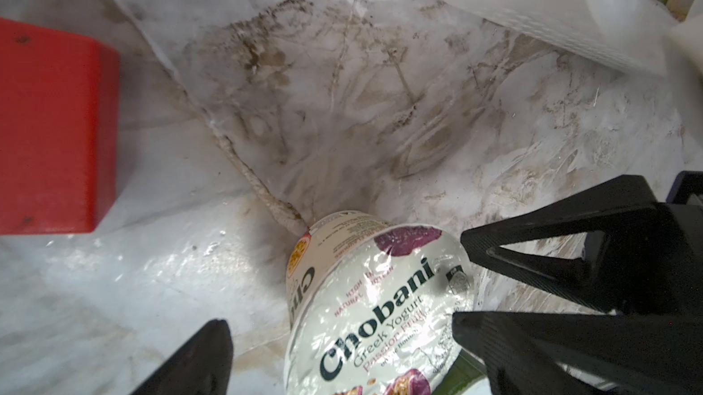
vertical gripper-frame offset to the small red block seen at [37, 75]? Reply in plain English. You need 0.071 meters up.
For the next grasp on the small red block, shift left or shift right? Reply in plain English. My answer: left.
Give the depth of the small red block relative to the camera. Reply in plain English. Maybe 0.083 meters.
Please report the left/right offset of the Chobani tub seen at [378, 280] from the gripper. Reply in plain English. My estimate is 0.008 meters to the right.
How far is the Chobani tub seen at [378, 280] beyond where the jaws currently end, along the gripper axis? Reply in plain English. 0.025 meters.
